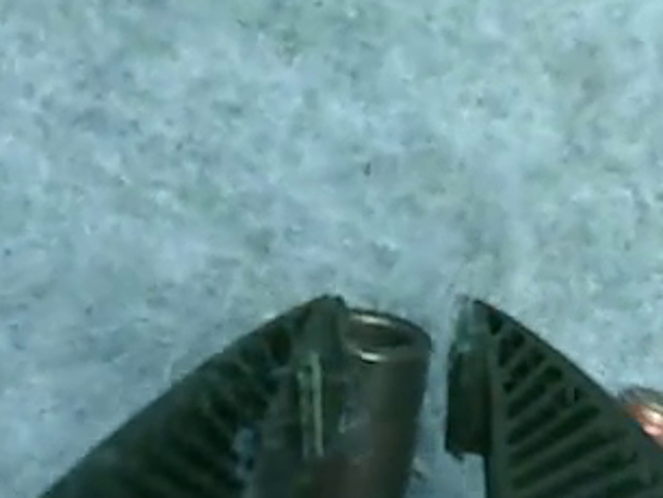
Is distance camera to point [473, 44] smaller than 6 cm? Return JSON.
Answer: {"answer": false}
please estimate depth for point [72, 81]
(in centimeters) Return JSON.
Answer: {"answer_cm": 14.6}
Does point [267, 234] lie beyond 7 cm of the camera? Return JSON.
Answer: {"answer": true}
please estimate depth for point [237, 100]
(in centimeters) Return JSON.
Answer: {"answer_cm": 14.2}
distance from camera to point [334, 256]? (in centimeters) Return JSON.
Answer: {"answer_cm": 14.5}
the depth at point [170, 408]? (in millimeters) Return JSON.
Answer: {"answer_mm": 106}
